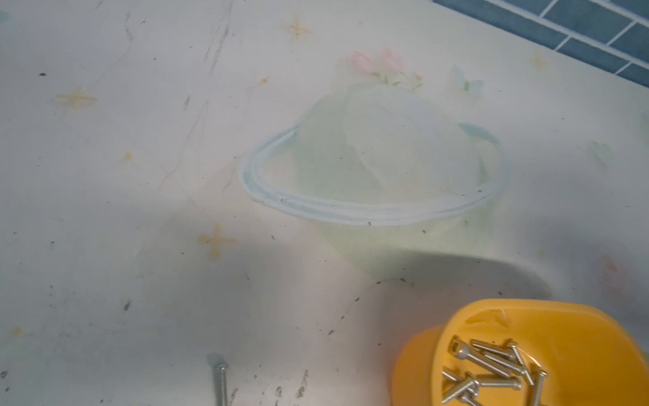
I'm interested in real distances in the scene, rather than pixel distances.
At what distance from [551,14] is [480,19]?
9.2 cm

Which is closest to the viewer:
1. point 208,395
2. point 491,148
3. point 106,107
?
point 208,395

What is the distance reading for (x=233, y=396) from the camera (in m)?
0.17

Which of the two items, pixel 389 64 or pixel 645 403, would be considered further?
pixel 389 64

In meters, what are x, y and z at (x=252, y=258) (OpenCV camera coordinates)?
(-0.050, 0.037, 0.203)

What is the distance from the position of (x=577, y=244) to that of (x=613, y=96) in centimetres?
28.0

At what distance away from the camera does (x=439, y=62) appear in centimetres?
36.1

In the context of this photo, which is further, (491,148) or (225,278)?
(491,148)

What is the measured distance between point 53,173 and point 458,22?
1.460 ft

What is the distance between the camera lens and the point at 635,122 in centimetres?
44.8

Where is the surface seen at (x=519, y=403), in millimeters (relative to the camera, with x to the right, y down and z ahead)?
(147, 141, 211)

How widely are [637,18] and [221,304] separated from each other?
623 mm

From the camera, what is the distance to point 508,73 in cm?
39.5

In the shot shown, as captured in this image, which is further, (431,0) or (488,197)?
(431,0)

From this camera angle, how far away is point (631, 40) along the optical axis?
0.47m

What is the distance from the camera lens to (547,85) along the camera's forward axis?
1.350 ft

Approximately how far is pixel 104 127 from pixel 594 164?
0.50m

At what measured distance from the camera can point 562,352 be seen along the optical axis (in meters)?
0.22

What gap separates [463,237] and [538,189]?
12.4cm

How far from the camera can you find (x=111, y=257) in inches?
7.04

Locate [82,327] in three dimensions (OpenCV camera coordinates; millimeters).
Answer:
(-136, 65, 159)

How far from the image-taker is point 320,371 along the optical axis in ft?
0.60

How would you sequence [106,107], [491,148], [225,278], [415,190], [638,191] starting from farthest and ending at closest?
1. [638,191]
2. [491,148]
3. [415,190]
4. [106,107]
5. [225,278]
